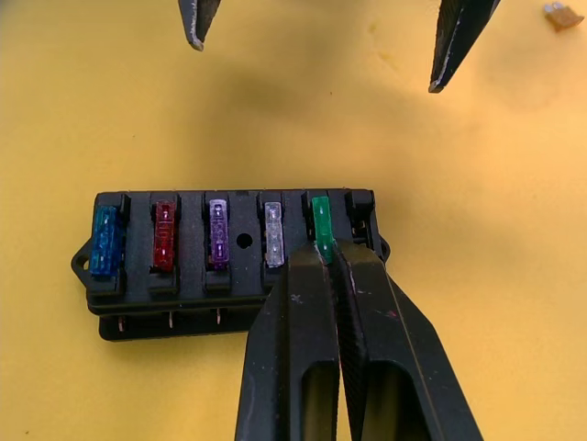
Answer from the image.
**Question:** camera to the spot at (134, 149) distance pls
Give it in cm.
**Answer:** About 14.3 cm from the camera.

**Question:** depth of the spot at (381, 135)
Give it in cm.
**Answer:** 16.5 cm or so.

**Question:** I want to know how far the spot at (21, 15) is from the spot at (308, 42). Give it in cm.
**Answer:** ~12.6 cm

**Question:** Compare the spot at (129, 159) with the spot at (343, 33): which one is closer to the camera?
**Answer:** The spot at (129, 159), I think.

**Question:** What is the depth value of the spot at (308, 42)? Give it in cm.
**Answer:** It's about 17.5 cm away.

**Question:** Give me the range from the camera to the spot at (21, 15). Give it in cm.
**Answer:** I'd estimate 15.4 cm.

**Question:** So how far away from us is the spot at (342, 293) in this picture? Give it in cm.
**Answer:** About 7.4 cm from the camera.

